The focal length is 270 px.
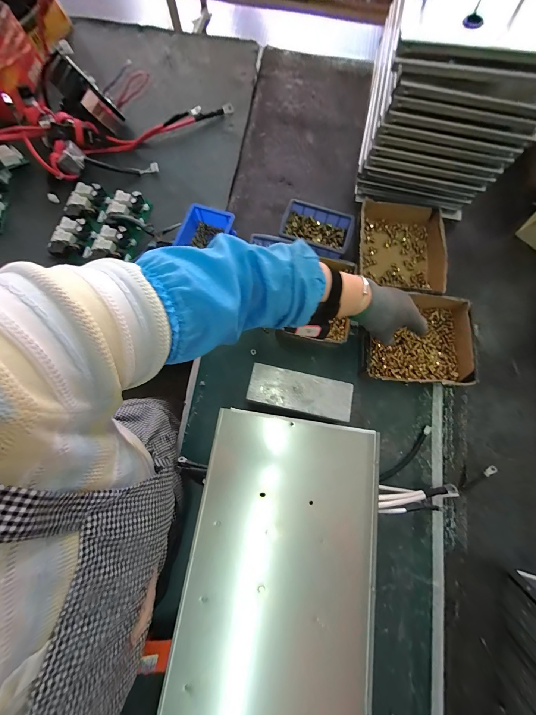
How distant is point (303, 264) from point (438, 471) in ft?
1.520

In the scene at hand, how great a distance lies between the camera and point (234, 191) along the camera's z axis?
636 millimetres

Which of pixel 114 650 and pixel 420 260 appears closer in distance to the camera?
pixel 114 650

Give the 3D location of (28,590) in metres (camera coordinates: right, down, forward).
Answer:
(-0.138, 0.134, 0.153)

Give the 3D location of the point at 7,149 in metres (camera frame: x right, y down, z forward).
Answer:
(-0.582, -0.464, 0.600)

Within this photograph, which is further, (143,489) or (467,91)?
(467,91)

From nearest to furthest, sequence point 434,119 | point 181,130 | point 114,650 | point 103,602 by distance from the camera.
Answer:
point 103,602 < point 114,650 < point 434,119 < point 181,130

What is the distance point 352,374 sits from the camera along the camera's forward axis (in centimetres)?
54.0

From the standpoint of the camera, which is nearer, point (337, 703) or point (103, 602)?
point (103, 602)

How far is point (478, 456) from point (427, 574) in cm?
23.2

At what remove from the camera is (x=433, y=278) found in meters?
0.570

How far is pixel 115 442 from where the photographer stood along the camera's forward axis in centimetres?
22.0

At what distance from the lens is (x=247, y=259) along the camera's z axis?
273 millimetres

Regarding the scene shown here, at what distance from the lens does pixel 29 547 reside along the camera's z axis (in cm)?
15.2

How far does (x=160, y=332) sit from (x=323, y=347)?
1.302 feet

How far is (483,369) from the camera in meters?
0.560

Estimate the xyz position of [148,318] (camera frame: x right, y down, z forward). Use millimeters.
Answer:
(-88, -29, 195)

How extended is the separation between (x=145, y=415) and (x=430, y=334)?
0.575 m

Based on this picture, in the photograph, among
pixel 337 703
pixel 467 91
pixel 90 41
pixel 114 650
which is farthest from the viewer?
pixel 90 41

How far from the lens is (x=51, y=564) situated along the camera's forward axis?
0.544 ft

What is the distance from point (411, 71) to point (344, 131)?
0.308m

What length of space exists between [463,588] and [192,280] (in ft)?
2.166

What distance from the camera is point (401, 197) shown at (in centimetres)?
60.4
